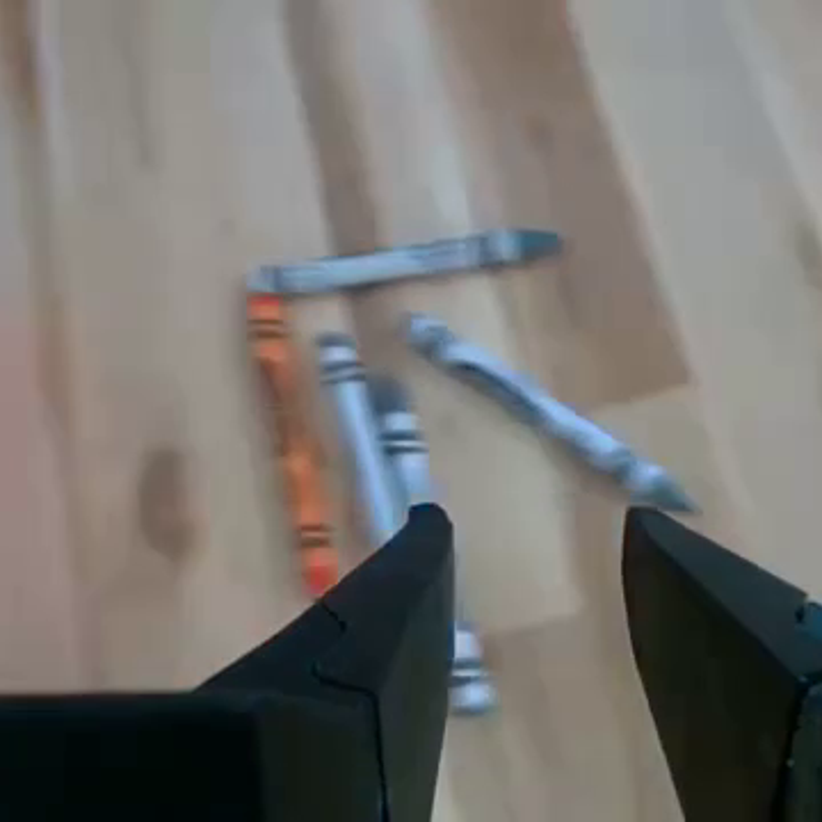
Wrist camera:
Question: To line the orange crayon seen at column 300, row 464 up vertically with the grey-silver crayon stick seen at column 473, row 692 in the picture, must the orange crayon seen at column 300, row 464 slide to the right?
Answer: yes

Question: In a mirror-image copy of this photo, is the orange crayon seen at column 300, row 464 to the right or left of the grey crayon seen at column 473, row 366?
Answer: right

